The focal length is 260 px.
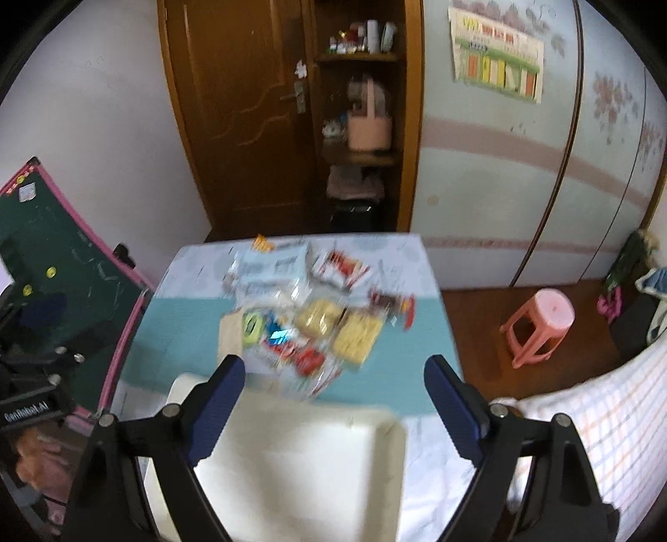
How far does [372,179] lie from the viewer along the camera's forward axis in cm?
120.7

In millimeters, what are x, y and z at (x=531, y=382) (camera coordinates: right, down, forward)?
(949, 463, 888)

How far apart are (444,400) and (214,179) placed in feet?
5.84

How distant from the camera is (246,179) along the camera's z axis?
4.832 ft

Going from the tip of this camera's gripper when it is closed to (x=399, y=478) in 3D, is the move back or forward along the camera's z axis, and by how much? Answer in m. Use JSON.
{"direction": "forward", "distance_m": 0.081}

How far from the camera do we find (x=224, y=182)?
4.858ft

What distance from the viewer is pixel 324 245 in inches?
23.02

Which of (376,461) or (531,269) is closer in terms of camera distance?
(376,461)

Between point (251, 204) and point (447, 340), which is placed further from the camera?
point (251, 204)

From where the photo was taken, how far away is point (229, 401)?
0.09 metres

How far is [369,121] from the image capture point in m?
0.82

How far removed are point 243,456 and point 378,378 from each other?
236 mm

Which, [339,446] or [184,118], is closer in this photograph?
[339,446]

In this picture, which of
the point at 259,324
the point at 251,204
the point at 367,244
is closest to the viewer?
the point at 259,324

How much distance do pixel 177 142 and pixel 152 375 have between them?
4.794 feet

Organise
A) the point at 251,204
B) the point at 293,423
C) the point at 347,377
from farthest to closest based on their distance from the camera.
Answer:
the point at 251,204, the point at 347,377, the point at 293,423

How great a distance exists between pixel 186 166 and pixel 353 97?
1167 millimetres

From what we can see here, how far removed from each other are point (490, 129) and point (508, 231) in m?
0.53

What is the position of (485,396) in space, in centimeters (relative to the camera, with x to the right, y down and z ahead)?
(66.3, 48.3, 90.1)

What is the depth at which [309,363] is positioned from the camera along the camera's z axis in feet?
1.19

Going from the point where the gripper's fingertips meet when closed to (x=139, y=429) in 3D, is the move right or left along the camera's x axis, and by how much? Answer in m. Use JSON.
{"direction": "left", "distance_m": 0.063}

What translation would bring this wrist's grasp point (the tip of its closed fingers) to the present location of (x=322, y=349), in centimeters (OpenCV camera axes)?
(-2.0, 6.5, 27.8)

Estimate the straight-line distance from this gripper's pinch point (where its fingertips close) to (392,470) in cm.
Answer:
23.8

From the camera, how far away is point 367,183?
1185mm

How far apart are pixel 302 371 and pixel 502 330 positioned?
1.17 meters

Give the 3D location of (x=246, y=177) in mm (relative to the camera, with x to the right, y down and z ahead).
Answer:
(-561, -701, 1464)

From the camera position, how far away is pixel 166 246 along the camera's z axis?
1224mm
